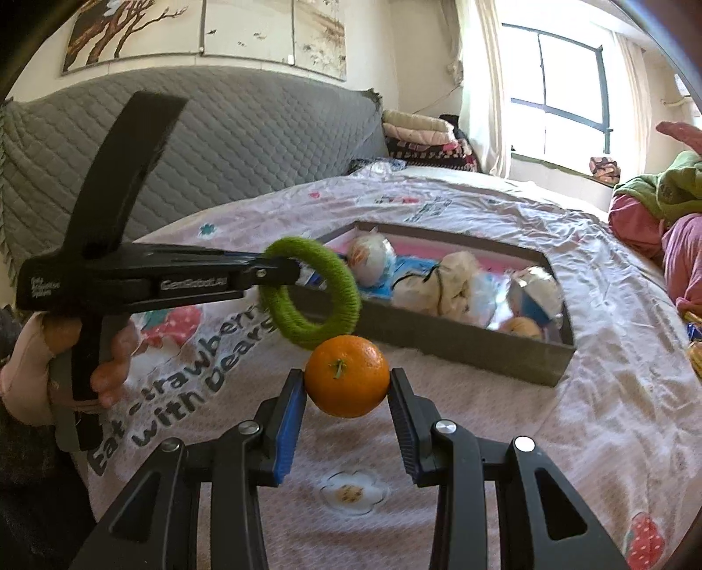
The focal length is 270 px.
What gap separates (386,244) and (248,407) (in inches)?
7.88

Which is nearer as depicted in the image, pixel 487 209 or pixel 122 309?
pixel 122 309

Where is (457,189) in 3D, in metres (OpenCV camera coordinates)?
(0.355, -0.382, 0.765)

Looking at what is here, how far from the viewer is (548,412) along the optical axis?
0.136 m

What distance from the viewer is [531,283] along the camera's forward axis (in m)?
0.185

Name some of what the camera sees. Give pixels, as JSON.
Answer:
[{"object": "green ring", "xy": [314, 292]}]

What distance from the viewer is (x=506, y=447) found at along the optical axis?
65mm

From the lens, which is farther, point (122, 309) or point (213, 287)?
point (213, 287)

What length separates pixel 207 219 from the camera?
56.3 centimetres

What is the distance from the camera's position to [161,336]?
0.721 ft

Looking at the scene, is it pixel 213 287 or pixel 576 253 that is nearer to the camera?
pixel 213 287

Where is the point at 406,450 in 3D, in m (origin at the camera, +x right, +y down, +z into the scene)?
(0.019, 0.046, 0.076)

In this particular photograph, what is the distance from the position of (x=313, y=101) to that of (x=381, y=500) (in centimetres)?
142.1

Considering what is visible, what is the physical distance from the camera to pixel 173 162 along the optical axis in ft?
1.881

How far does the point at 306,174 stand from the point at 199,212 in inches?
21.74

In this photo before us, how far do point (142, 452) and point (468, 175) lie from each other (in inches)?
64.85

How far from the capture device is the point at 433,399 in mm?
162

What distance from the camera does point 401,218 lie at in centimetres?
52.1
